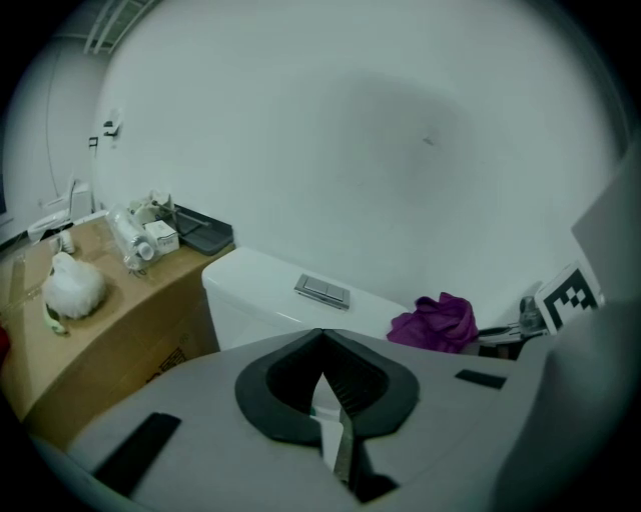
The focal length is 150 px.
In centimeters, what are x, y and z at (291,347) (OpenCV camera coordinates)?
(-1.7, 5.4, 7.8)

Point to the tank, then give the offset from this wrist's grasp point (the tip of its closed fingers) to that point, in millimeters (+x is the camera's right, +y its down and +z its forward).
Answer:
(250, 291), offset (-108, -1, 91)

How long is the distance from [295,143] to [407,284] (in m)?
0.442

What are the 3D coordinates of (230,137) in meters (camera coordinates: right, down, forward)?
(-0.235, -0.308, 0.302)

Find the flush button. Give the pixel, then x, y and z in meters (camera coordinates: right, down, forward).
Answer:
(324, 291), at (0.005, 0.058, 0.231)

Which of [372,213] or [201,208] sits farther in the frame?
[201,208]

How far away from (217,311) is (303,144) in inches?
14.79

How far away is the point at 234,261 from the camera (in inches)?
9.69

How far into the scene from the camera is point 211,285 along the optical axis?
0.635 feet

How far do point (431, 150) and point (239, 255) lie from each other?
0.448m

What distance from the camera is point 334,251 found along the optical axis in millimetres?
373

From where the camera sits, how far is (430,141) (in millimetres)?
234

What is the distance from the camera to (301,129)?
0.275 metres

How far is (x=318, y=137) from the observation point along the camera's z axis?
0.277 metres

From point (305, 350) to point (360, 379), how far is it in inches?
1.40

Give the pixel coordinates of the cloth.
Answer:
[439,323]

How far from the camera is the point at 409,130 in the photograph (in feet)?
0.772

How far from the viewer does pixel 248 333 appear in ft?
0.733

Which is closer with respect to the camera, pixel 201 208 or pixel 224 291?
pixel 224 291

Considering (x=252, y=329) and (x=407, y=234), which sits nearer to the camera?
(x=252, y=329)
